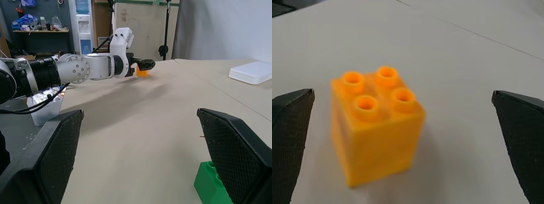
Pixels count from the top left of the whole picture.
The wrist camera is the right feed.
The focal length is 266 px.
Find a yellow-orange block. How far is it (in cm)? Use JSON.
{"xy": [375, 126], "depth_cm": 10.4}
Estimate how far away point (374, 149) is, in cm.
11.2
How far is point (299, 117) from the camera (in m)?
0.09
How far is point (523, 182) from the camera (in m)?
0.08
